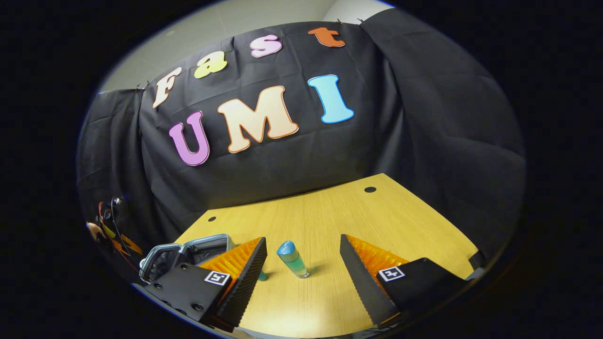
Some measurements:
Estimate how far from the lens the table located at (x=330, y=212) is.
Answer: Approx. 58.8 centimeters
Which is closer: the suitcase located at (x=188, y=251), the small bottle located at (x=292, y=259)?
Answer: The small bottle
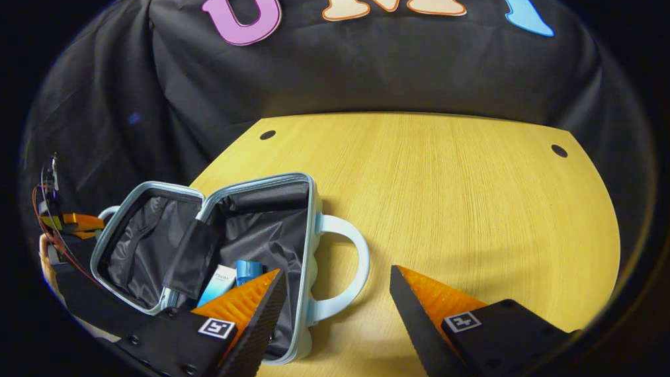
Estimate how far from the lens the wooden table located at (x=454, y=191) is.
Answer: Approx. 34.6 centimeters
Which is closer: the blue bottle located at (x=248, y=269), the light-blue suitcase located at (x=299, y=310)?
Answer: The light-blue suitcase
